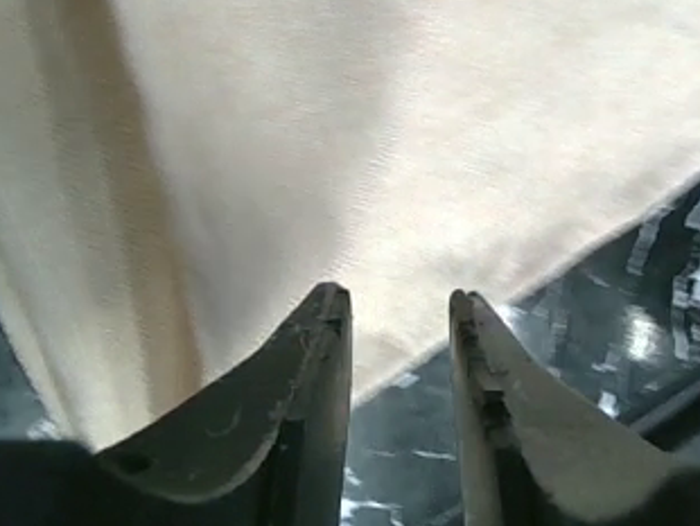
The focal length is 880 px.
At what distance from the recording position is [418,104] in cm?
19.4

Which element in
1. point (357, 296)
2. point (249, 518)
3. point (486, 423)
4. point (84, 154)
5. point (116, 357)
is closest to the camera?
point (249, 518)

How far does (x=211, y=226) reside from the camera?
17.9cm

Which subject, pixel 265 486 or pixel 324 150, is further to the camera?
pixel 324 150

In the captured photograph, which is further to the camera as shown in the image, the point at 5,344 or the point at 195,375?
the point at 195,375

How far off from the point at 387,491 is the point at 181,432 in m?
0.178

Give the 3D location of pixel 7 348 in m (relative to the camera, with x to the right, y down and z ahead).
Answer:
(-0.062, 0.015, 0.167)

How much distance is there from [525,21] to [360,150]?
0.051 metres

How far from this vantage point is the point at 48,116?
151mm

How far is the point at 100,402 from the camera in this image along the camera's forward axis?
184 millimetres

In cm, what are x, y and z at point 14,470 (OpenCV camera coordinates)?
(-1.3, 0.8, 3.5)

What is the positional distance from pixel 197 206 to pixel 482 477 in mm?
101

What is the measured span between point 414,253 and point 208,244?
0.179ft

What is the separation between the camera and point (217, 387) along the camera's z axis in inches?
3.92

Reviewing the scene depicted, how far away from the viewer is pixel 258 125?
0.572 ft

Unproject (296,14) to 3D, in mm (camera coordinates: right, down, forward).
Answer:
(-10, -48, 167)

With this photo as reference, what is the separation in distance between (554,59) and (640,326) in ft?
0.408

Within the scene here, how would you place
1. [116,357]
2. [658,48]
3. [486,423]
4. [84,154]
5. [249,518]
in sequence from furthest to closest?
1. [658,48]
2. [116,357]
3. [84,154]
4. [486,423]
5. [249,518]

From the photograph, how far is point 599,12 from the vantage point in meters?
0.214

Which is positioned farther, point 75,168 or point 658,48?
point 658,48

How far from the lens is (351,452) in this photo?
239mm

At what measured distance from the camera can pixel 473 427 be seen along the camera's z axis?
103 millimetres

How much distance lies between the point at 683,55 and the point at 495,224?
0.079 meters
